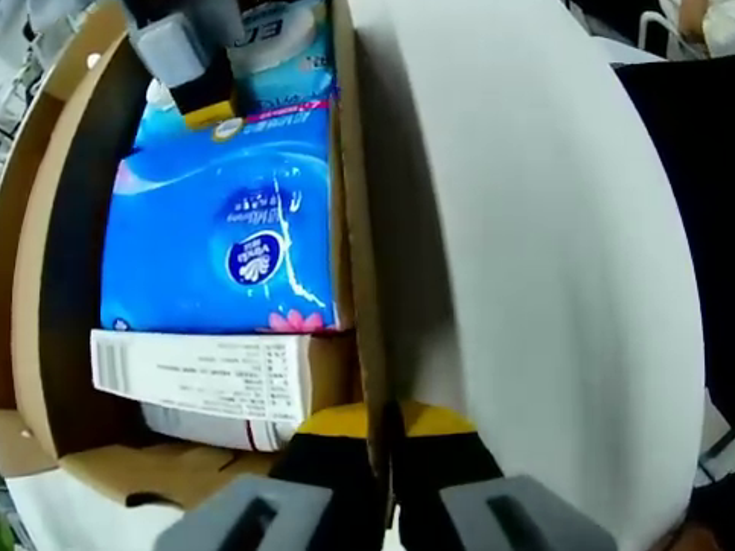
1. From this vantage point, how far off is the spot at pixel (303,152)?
10.8 centimeters
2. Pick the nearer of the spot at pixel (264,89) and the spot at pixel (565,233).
the spot at pixel (264,89)
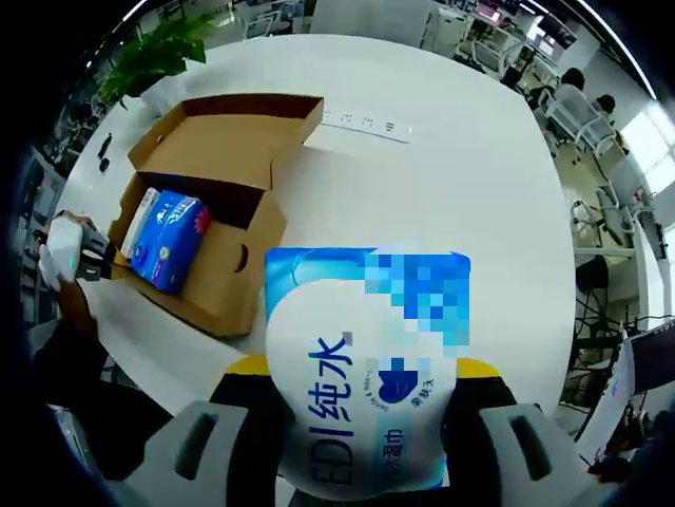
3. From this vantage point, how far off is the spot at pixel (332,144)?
34.0 centimeters
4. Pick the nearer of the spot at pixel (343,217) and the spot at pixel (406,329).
the spot at pixel (406,329)
